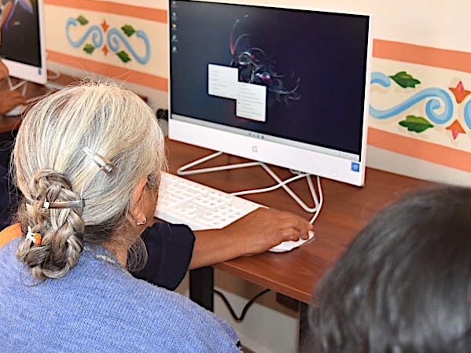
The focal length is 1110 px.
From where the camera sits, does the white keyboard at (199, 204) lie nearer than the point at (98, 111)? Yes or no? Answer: No.
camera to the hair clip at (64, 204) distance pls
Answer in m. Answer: 1.75
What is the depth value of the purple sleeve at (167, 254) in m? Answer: 2.17
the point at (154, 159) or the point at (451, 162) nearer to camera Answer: point at (154, 159)
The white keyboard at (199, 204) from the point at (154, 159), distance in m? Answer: 0.52
